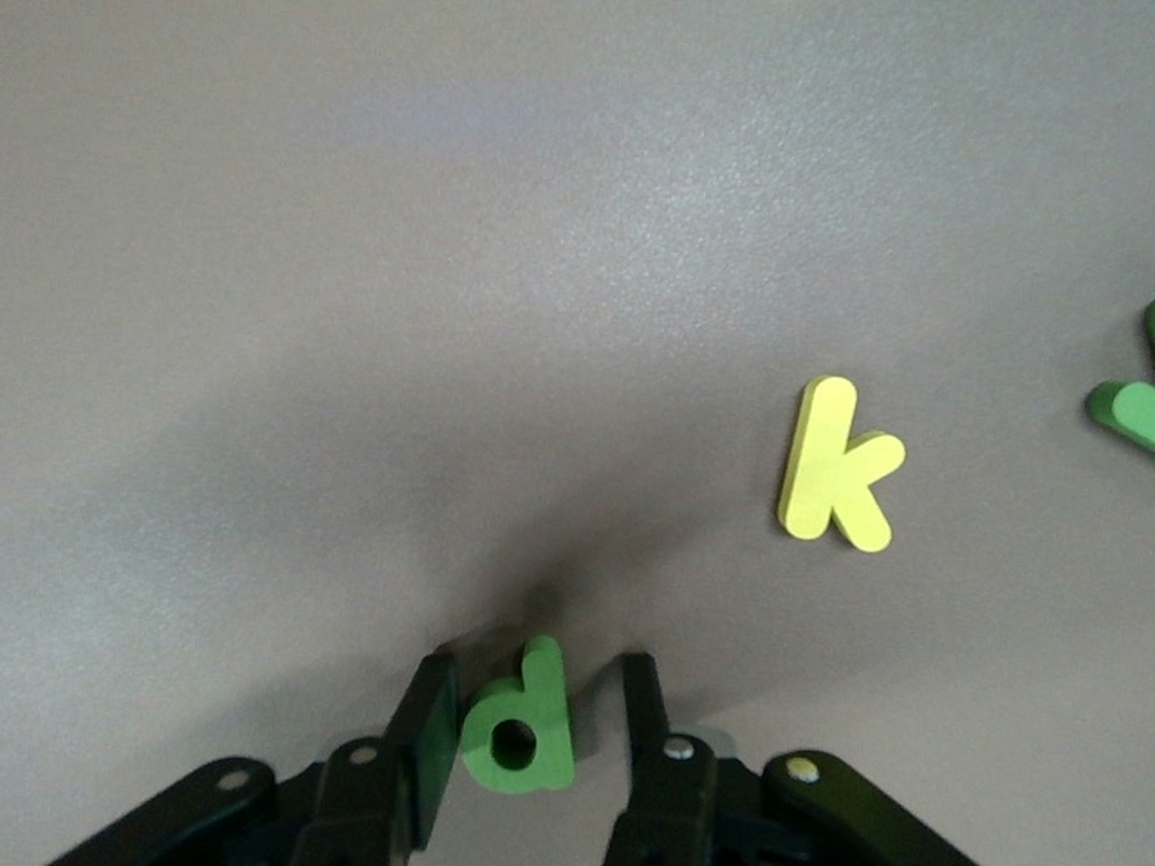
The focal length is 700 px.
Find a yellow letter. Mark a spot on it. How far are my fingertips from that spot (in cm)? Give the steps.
Where the fingertips would meet: at (535, 690), depth ≈ 16.4 cm
Yellow letter: at (832, 469), depth ≈ 14.1 cm
Ahead = object depth - fingertip depth = 14.1 - 16.4 = -2.3 cm
Right of the fingertips ≈ 6.1 cm
Down from the fingertips ≈ -5.3 cm
Distance = √(ahead² + right² + down²) = √((-2.3)² + 6.1² + (-5.3)²) = 8.4 cm
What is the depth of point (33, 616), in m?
0.156
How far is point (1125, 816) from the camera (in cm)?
15.5
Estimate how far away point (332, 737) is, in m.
0.158
